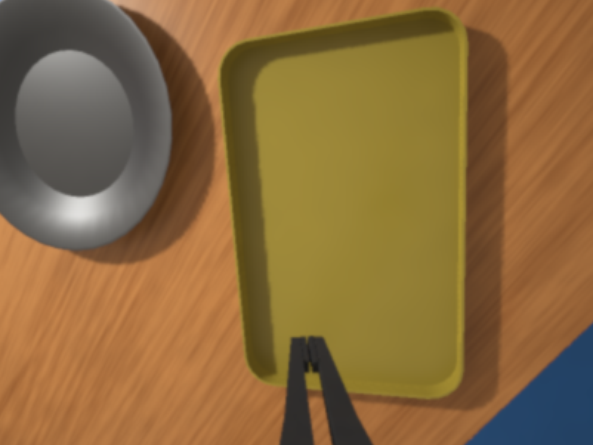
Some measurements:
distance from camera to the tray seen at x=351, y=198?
roughly 344 mm
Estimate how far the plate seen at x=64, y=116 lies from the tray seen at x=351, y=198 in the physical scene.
roughly 292 mm
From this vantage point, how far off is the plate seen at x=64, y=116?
roughly 390 mm
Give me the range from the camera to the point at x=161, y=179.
roughly 356 mm
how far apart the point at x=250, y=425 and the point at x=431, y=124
roughly 332 mm
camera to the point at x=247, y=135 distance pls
roughly 355 mm
